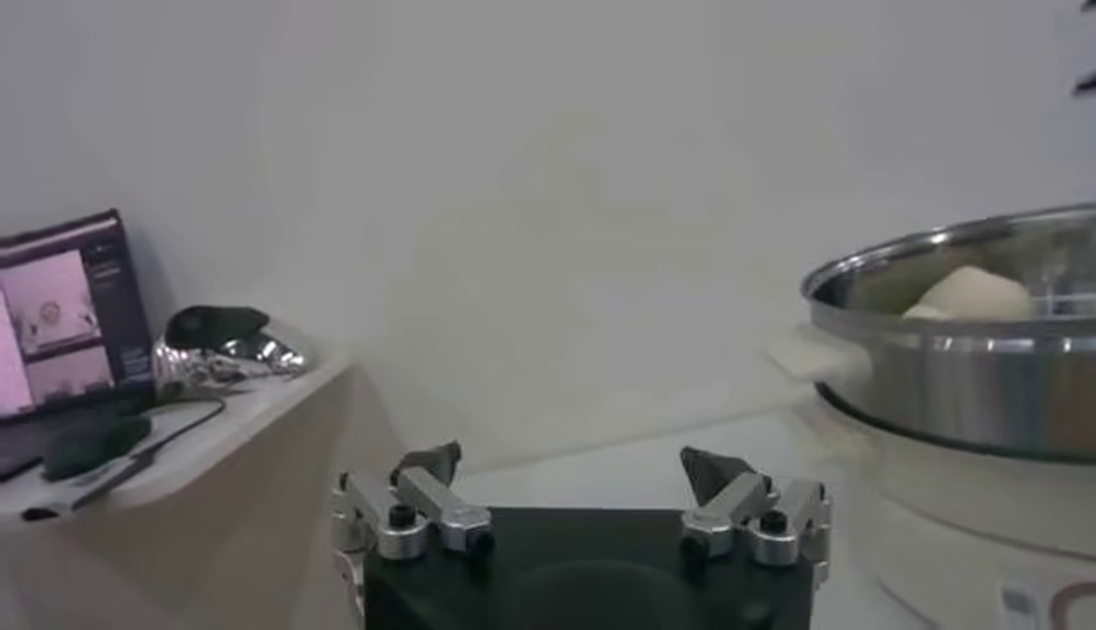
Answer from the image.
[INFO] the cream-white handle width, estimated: 6 cm
